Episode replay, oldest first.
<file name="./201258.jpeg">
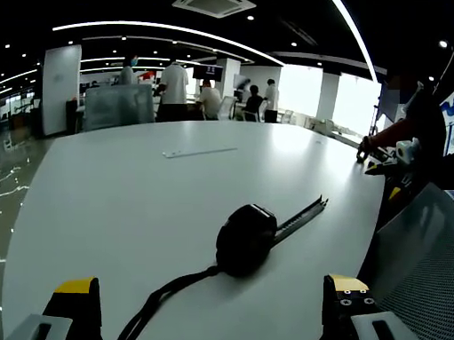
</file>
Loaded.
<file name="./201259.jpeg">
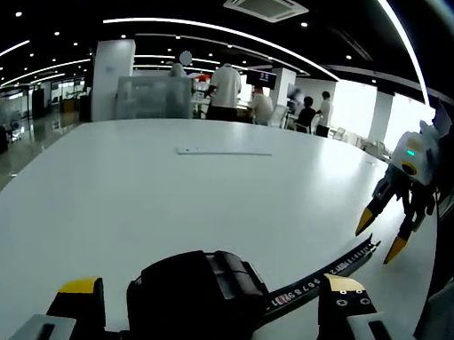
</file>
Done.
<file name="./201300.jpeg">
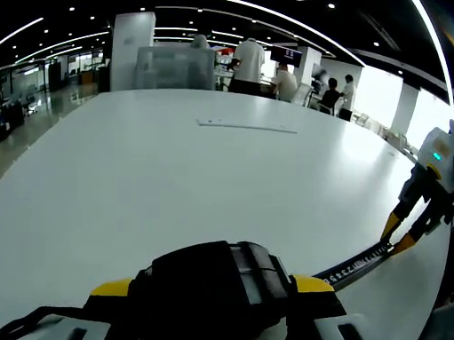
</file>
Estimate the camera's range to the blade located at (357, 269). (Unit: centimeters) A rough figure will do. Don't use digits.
Fifteen centimetres
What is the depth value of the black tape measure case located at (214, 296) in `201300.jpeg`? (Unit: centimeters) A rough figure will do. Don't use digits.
Six centimetres
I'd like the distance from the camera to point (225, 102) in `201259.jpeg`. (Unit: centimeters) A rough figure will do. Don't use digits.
Two hundred seventy-four centimetres
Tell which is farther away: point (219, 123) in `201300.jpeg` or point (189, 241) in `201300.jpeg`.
Point (219, 123) in `201300.jpeg`
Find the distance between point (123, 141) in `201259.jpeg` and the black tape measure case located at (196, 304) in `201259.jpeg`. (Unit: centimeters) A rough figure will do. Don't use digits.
Fifty-one centimetres
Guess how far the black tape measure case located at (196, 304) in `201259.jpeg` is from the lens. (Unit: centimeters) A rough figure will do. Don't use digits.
Seven centimetres
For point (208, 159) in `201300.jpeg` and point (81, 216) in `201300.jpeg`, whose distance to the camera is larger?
Point (208, 159) in `201300.jpeg`
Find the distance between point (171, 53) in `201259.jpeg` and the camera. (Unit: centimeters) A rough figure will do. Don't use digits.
Five hundred one centimetres
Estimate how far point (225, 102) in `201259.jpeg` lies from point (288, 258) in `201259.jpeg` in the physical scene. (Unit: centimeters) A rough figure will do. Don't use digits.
Two hundred seventy-nine centimetres
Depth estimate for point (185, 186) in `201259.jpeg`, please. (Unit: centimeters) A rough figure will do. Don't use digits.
Thirty centimetres
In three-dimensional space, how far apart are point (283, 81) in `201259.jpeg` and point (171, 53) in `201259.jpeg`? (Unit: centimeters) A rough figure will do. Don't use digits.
Three hundred seventy-four centimetres
